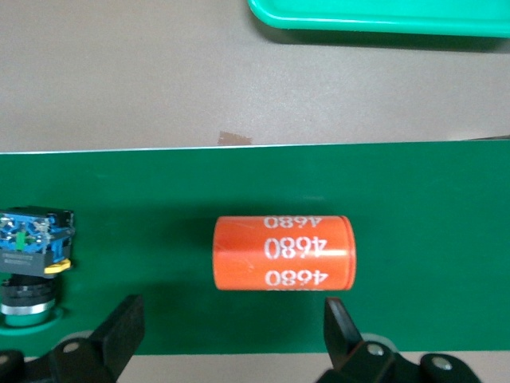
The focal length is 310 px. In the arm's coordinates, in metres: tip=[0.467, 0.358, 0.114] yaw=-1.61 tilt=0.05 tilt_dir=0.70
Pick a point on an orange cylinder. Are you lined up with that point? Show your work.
Orange cylinder: pixel (283, 253)
Going straight down, the gripper lands at: (243, 272)
Gap right in the image ≈ 0.025 m
Gap up in the image ≈ 0.028 m
Image right, in the arm's axes = (cos(yaw), sin(yaw)) = (cos(-1.61), sin(-1.61)) = (-0.039, -0.999)
Image up, in the arm's axes = (-sin(yaw), cos(yaw)) = (0.999, -0.039)
Move = gap right · image right + gap up · image up = 0.025 · (-0.039, -0.999) + 0.028 · (0.999, -0.039) = (0.027, -0.026) m
Goal = tip + move = (0.467, 0.358) + (0.027, -0.026) = (0.494, 0.332) m
Length of the move = √(0.027² + (-0.026)²) = 0.037 m
Lined up (within 0.02 m)? 0.037 ≥ 0.02, so no
